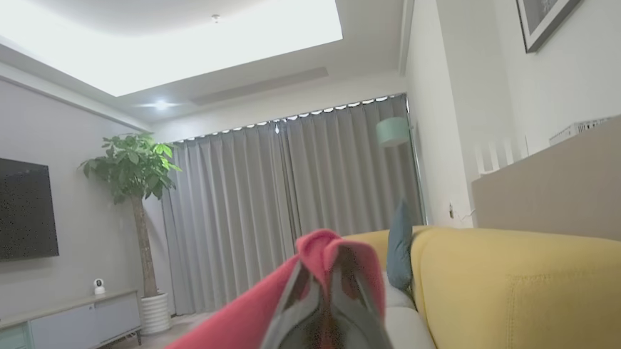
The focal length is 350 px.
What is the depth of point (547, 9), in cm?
121.8
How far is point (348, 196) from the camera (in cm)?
384.0
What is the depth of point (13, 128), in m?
2.521
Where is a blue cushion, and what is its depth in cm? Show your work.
Position in the image: (400, 228)
Edges: (399, 206), (399, 288)
Size in the image = 288 - 206 = 82 px
Physical size ≈ 45.9 cm
Depth = focal length × physical size / size in the image = 350 × 45.9 / 82 = 195.9 cm
